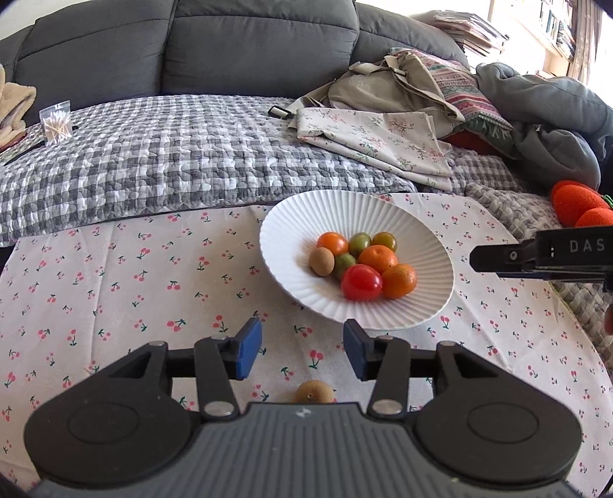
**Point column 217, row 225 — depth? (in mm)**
348 mm.

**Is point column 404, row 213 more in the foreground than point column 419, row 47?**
Yes.

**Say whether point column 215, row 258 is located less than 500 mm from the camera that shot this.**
Yes.

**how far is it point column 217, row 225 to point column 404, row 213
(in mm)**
244 mm.

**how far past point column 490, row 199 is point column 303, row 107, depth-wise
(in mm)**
206 mm.

